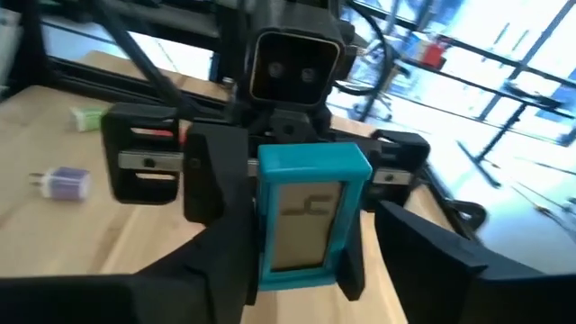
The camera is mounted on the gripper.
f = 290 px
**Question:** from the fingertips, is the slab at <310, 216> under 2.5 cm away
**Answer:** yes

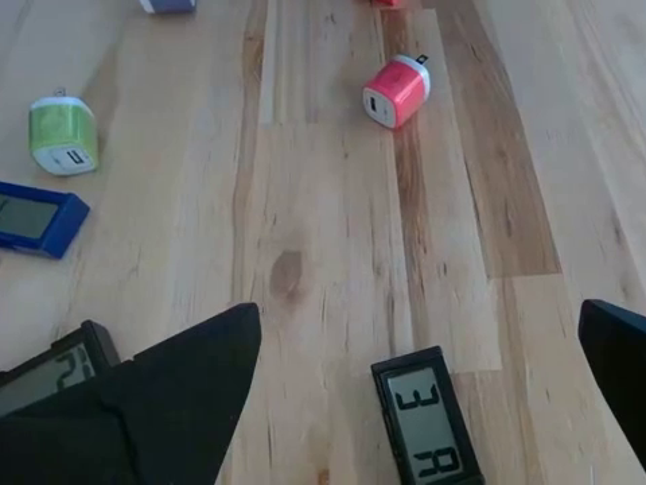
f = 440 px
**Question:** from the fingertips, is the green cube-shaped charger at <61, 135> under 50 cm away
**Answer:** yes

